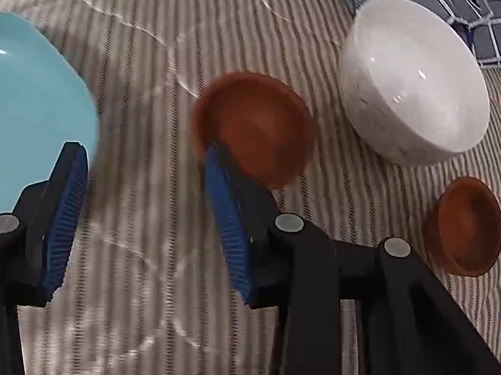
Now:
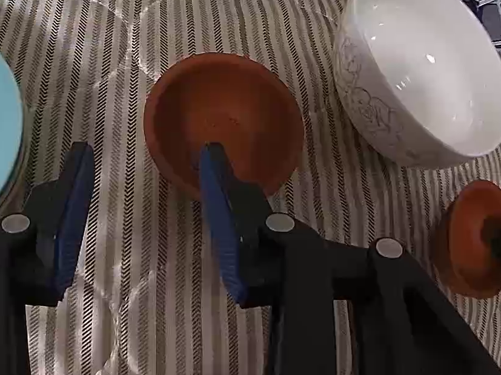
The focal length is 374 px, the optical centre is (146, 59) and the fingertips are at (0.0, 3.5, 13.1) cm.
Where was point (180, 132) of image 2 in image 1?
[216, 137]
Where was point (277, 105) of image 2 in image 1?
[293, 114]
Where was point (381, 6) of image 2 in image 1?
[379, 32]
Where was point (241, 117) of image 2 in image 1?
[264, 125]
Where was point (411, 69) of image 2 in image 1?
[405, 85]
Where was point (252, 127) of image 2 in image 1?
[273, 132]
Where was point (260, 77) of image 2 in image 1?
[279, 91]
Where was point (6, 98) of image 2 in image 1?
[82, 107]
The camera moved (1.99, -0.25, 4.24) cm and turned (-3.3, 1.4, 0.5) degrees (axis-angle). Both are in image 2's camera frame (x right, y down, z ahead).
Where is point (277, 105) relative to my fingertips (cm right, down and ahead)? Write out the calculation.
In image 1: (293, 114)
Lens distortion: too large to triangulate
Depth ≈ 16.6 cm
Right of the camera ≈ 6.1 cm
Down from the camera ≈ 2.2 cm
From the fingertips = (right, down, depth) − fingertips = (6.1, 2.2, 16.6) − (0.0, 3.5, 13.1) = (6.1, -1.3, 3.5) cm
Between the fingers? no
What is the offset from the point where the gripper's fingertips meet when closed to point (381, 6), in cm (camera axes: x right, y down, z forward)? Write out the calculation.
In image 1: (379, 32)
Lens distortion: too large to triangulate
Depth ≈ 19.2 cm
Right of the camera ≈ 14.2 cm
Down from the camera ≈ -3.2 cm
From the fingertips = (right, down, depth) − fingertips = (14.2, -3.2, 19.2) − (0.0, 3.5, 13.1) = (14.2, -6.7, 6.1) cm
Between the fingers? no
